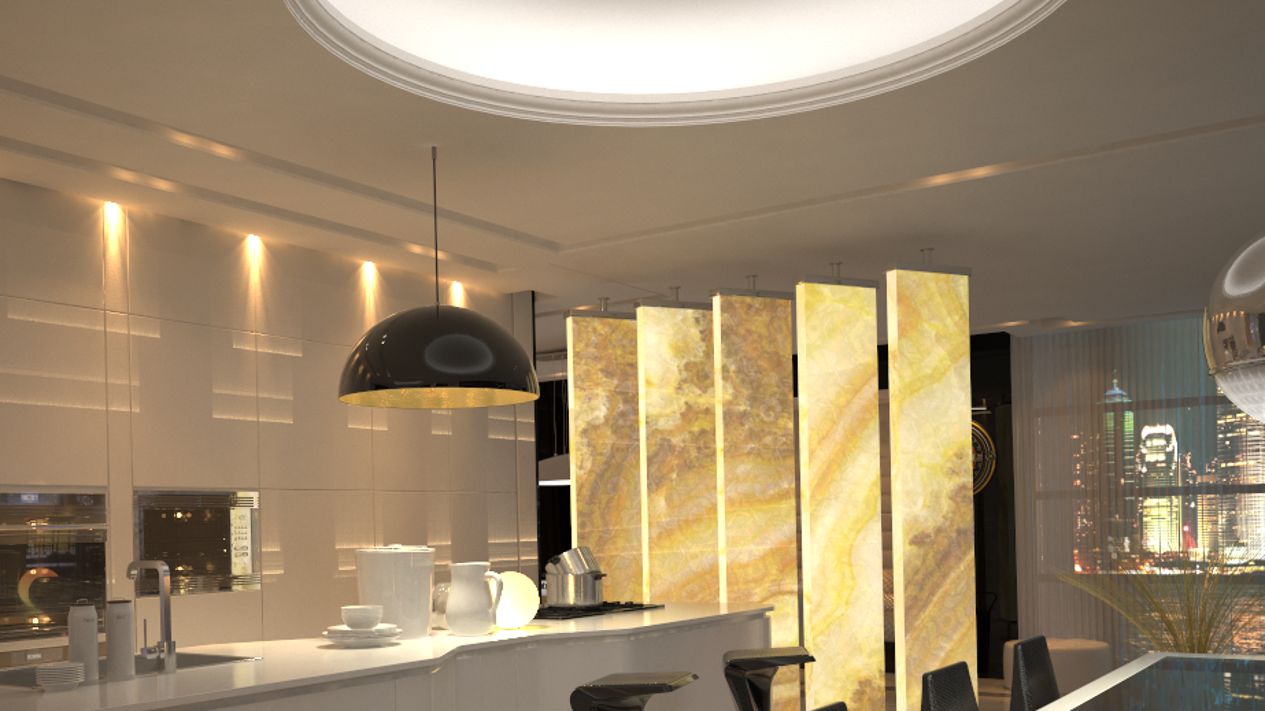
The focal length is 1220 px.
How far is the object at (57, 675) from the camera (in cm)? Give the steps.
Edge pixels: (35, 679), (84, 673)
Physical size ≈ 12.3 cm
Apparent size = √((84 - 35)² + (679 - 673)²) = 49 px
Depth = focal length × physical size / apparent size = 1220 × 12.3 / 49 = 306.2 cm
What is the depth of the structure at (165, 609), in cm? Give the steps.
Edge pixels: (158, 560), (166, 672)
Physical size ≈ 31.1 cm
Apparent size = √((166 - 158)² + (672 - 560)²) = 112 px
Depth = focal length × physical size / apparent size = 1220 × 31.1 / 112 = 338.8 cm
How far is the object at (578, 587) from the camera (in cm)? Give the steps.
Edge pixels: (545, 590), (603, 590)
Physical size ≈ 25.8 cm
Apparent size = 603 - 545 = 58 px
Depth = focal length × physical size / apparent size = 1220 × 25.8 / 58 = 542.7 cm
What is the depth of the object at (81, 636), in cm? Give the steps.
Edge pixels: (84, 599), (84, 682)
Physical size ≈ 21.4 cm
Apparent size = 682 - 599 = 83 px
Depth = focal length × physical size / apparent size = 1220 × 21.4 / 83 = 314.6 cm
